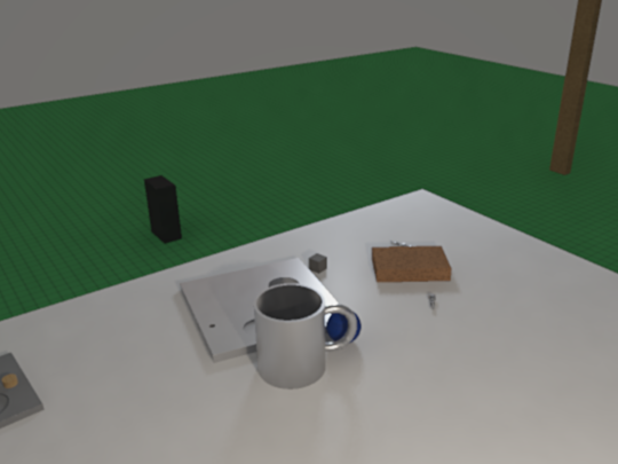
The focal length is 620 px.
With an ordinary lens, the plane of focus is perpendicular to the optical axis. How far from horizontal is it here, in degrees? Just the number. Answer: 64
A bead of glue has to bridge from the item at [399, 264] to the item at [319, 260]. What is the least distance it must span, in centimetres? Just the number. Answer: 7
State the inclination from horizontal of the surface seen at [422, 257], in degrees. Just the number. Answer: 0
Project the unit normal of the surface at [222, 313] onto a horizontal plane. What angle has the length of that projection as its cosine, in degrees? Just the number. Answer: 90
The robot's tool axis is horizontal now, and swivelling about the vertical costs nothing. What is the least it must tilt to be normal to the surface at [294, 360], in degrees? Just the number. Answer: 0
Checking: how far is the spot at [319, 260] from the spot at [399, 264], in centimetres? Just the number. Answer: 12
